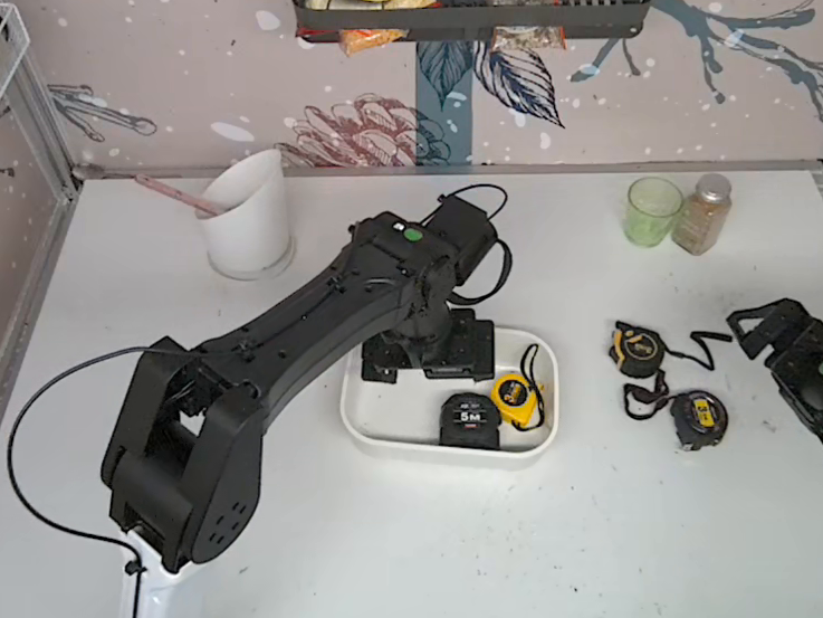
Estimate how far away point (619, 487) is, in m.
0.914
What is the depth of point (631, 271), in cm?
113.0
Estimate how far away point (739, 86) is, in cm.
120.3
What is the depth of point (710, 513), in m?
0.905
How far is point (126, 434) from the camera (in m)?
0.537
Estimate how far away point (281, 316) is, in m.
0.575
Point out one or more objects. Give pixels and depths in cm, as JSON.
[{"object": "white pitcher", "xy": [251, 238], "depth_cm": 104.4}]
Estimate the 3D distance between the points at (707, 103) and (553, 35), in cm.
41.8
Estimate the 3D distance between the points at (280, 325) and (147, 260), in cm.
63.0
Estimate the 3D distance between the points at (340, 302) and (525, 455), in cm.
37.8
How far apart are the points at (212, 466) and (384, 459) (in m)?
0.452
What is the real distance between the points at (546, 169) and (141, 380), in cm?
84.9
